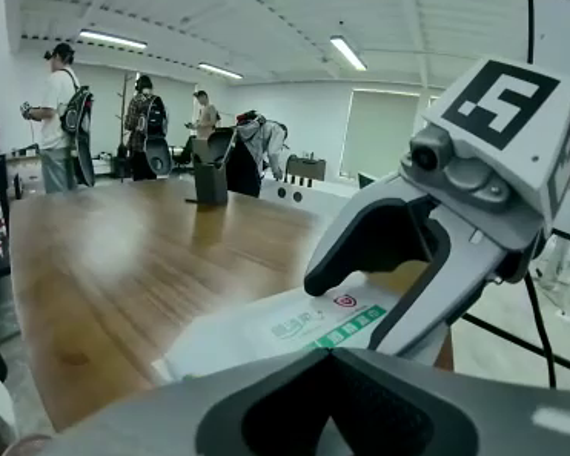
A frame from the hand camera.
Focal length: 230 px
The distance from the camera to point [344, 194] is 2.16 m.
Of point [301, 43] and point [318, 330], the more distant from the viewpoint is point [301, 43].
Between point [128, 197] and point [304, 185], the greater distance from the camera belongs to point [304, 185].
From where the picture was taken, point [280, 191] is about 2.38 m away.
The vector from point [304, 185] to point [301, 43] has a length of 2.72 m.
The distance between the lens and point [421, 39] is 2.20 m.
